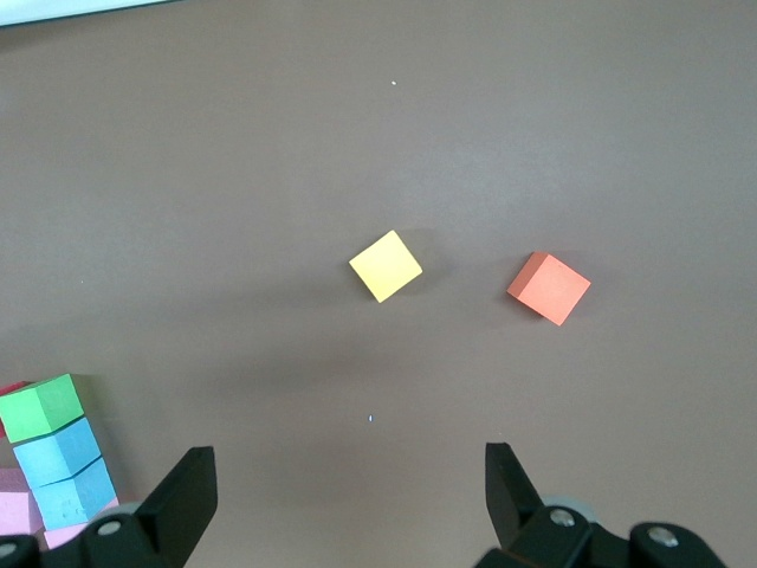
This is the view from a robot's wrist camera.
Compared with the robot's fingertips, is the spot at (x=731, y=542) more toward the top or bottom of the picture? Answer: Bottom
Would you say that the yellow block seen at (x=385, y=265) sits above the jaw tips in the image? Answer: Yes
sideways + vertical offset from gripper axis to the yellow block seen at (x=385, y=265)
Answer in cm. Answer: 1.8 centimeters to the right; 4.0 centimeters up
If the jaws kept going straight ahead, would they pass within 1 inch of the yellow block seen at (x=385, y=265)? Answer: No
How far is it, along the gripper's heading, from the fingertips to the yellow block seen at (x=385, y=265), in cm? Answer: 37.1 centimeters
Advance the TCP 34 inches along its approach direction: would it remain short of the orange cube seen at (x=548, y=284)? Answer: No
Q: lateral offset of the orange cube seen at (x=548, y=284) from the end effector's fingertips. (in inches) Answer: 8.1 inches to the right
